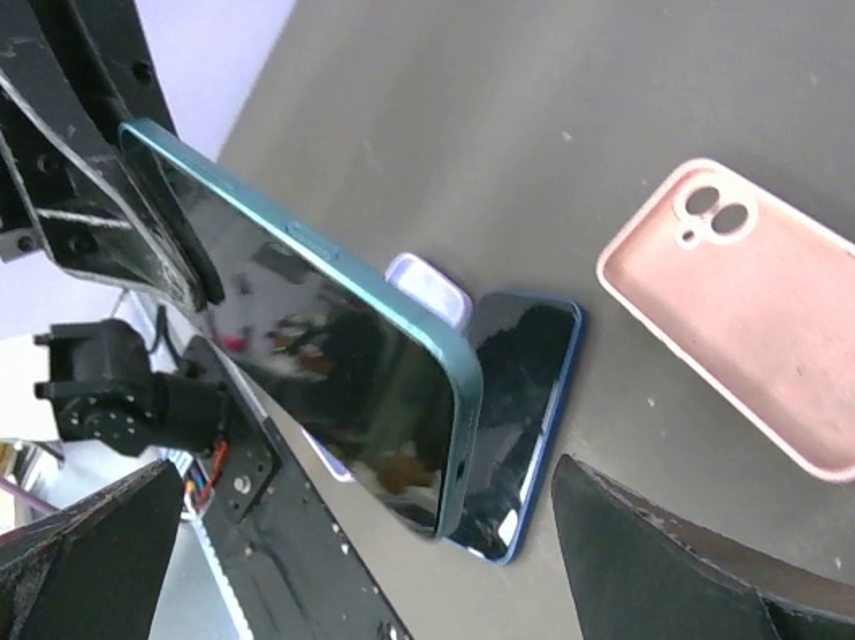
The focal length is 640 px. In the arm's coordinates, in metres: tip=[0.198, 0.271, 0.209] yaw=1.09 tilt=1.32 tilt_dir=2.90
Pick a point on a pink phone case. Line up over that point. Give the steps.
Pink phone case: pixel (773, 306)
Going straight down, the gripper lands at: (404, 482)
Gap right in the picture ≈ 0.063 m
Gap up in the picture ≈ 0.096 m
Picture right, in the arm's axes = (cos(yaw), sin(yaw)) = (cos(1.09), sin(1.09)) = (0.462, 0.887)
Picture up, in the arm's axes = (-sin(yaw), cos(yaw)) = (-0.887, 0.462)
Move = gap right × picture right + gap up × picture up = 0.063 × (0.462, 0.887) + 0.096 × (-0.887, 0.462) = (-0.056, 0.100) m
Goal = tip + move = (0.198, 0.271) + (-0.056, 0.100) = (0.142, 0.371) m
Distance to move = √((-0.056)² + 0.100²) = 0.115 m
Lined up before moving (within 0.02 m)? 0.115 ≥ 0.02, so no
